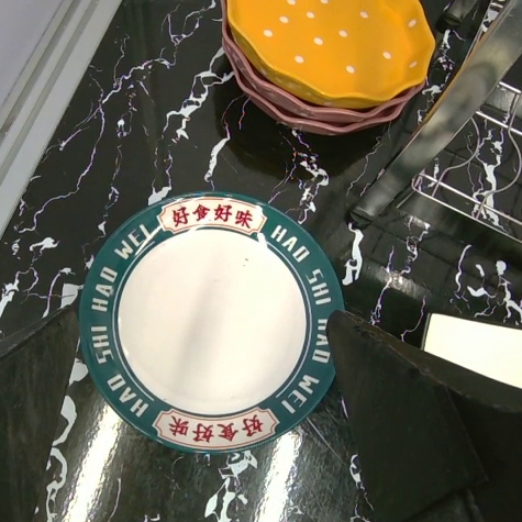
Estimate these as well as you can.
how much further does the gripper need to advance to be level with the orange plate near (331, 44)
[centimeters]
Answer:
31.1 cm.
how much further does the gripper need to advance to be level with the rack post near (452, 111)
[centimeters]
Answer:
14.3 cm.
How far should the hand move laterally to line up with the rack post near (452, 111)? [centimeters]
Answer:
13.8 cm to the right.
